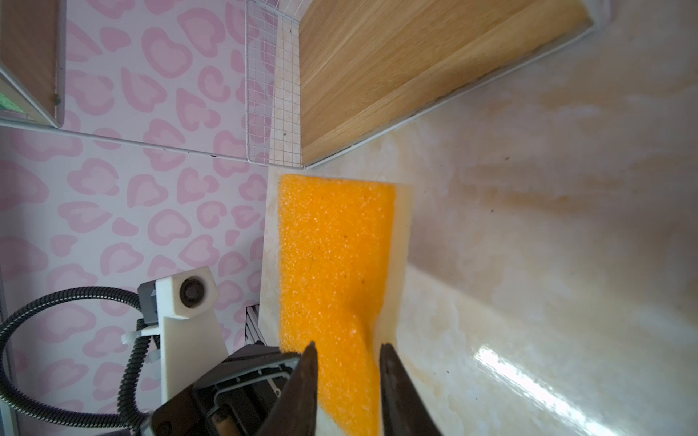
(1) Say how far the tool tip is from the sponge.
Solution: 5.2 centimetres
